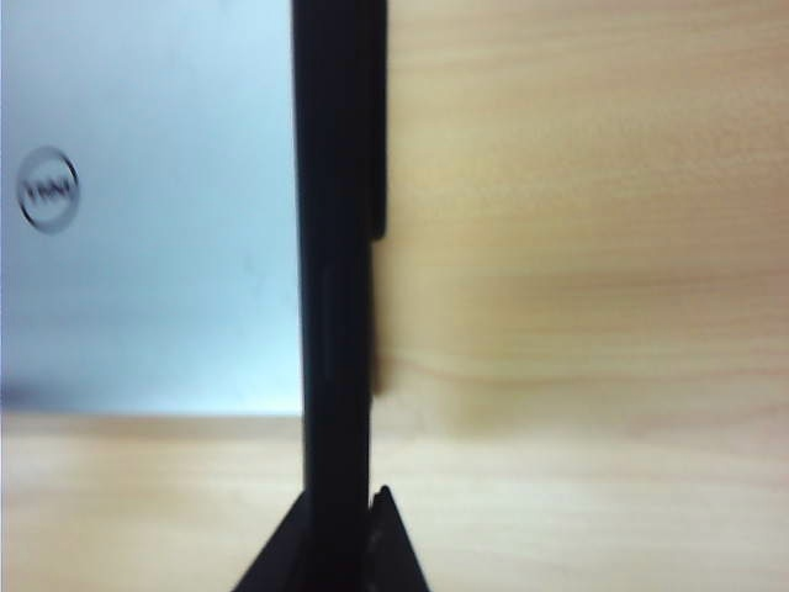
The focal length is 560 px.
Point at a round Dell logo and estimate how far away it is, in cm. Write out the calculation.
Location: (47, 181)
Edges: (47, 147), (47, 232)
Size in the image = 232 − 147 = 85 px
Real size ≈ 4.2 cm
Depth = focal length × real size / size in the image = 560 × 4.2 / 85 = 27.7 cm
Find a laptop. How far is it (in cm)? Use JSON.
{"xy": [152, 252], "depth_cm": 26.0}
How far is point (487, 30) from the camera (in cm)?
22.8
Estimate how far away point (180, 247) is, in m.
0.255
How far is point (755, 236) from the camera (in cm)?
19.8
